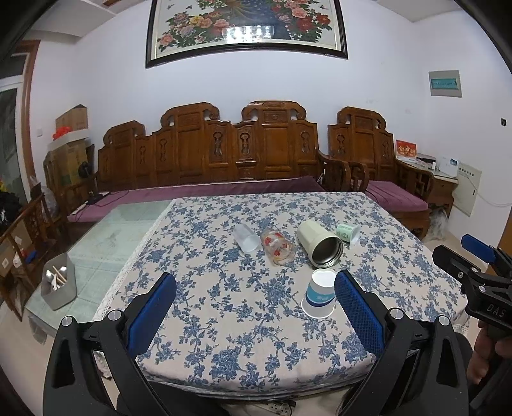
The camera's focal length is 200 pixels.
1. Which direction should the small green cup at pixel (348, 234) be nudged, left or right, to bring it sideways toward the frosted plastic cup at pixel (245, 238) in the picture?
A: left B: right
A
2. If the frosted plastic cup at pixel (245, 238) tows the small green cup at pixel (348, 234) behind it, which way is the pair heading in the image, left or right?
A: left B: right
A
